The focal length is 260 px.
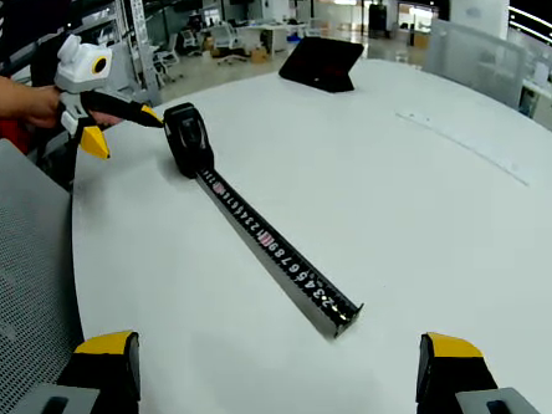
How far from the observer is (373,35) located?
4.40 meters

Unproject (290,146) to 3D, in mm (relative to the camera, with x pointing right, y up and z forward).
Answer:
(20, 86, 365)

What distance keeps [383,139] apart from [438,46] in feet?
2.98

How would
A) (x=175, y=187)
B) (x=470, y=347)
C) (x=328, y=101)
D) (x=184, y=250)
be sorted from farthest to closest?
(x=328, y=101) → (x=175, y=187) → (x=184, y=250) → (x=470, y=347)

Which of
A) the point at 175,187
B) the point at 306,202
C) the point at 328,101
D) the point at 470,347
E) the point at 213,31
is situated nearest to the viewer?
the point at 470,347

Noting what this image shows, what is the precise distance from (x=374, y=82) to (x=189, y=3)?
230.07 inches

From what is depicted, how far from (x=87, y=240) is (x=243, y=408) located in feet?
0.82

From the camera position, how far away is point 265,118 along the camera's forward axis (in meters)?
0.44

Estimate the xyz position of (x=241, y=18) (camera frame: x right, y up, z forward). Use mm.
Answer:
(-787, 4224, 4756)

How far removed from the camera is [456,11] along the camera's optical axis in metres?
2.68

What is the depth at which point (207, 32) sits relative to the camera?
4440 mm

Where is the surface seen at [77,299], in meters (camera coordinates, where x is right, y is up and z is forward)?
(-0.194, -0.090, 0.192)

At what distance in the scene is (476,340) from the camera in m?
0.14

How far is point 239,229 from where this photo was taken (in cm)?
25.2

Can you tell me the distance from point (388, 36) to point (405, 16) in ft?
2.17

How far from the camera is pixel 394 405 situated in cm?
12.6

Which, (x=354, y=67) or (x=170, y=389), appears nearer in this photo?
(x=170, y=389)

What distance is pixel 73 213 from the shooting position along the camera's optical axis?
0.30 metres

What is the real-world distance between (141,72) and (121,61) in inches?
5.05

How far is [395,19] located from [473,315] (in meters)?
6.30

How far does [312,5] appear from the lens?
4436 mm

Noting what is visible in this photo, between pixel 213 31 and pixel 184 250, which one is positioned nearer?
pixel 184 250

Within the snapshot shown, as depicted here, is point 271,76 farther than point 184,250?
Yes
